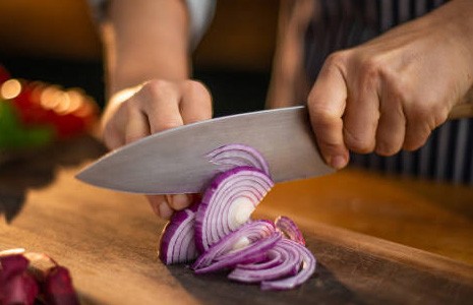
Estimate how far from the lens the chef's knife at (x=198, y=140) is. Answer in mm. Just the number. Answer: 829
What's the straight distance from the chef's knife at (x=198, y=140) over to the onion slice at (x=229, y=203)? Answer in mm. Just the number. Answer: 56
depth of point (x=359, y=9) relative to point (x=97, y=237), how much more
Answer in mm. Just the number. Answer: 197
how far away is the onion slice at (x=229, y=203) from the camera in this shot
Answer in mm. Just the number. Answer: 808
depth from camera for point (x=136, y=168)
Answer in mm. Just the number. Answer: 821
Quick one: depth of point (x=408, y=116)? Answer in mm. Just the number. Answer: 840
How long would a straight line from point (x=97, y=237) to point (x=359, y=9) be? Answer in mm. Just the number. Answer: 368
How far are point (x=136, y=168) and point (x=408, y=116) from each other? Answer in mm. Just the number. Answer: 212
